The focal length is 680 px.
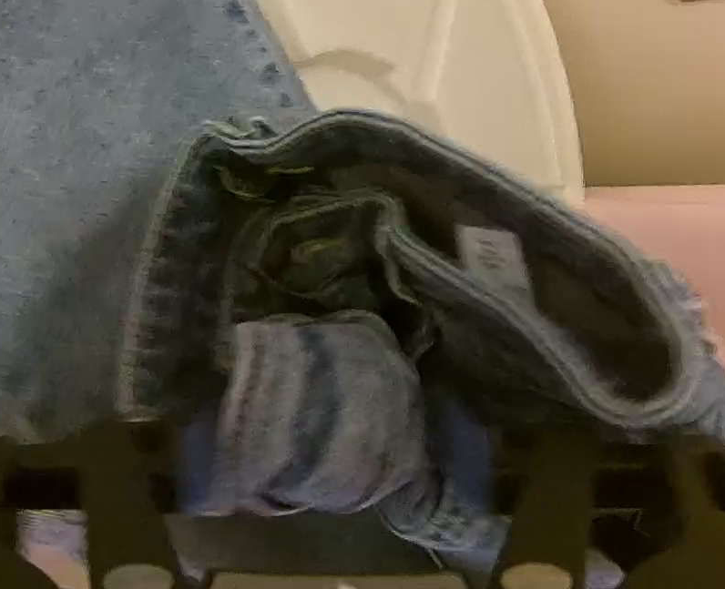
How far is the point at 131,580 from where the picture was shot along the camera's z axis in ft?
0.208

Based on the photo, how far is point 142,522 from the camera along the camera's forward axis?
74 mm

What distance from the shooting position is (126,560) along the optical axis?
0.067 m

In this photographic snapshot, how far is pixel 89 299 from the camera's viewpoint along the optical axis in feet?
0.642

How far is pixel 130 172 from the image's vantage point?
206 millimetres
